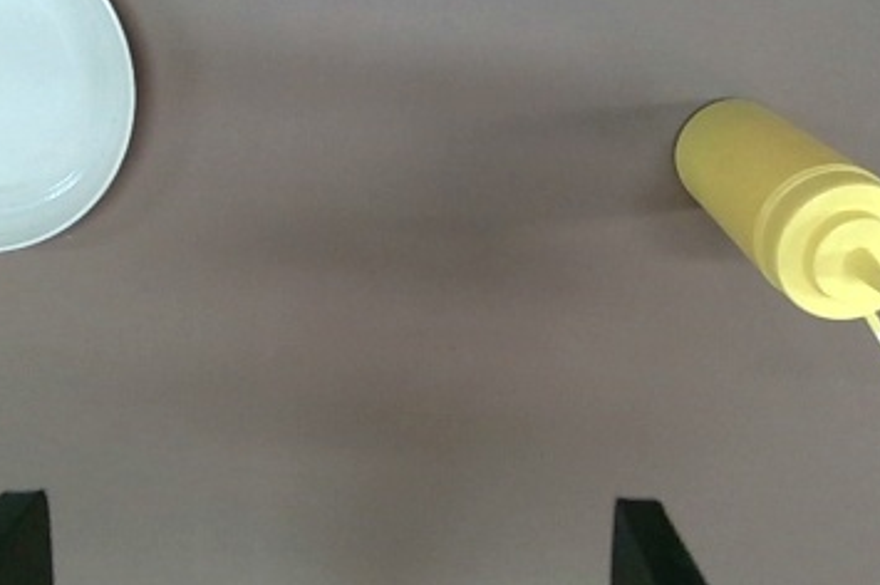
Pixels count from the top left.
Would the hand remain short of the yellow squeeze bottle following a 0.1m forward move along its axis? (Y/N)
Y
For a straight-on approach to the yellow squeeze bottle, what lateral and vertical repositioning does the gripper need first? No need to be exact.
right: 0.18m and up: 0.01m
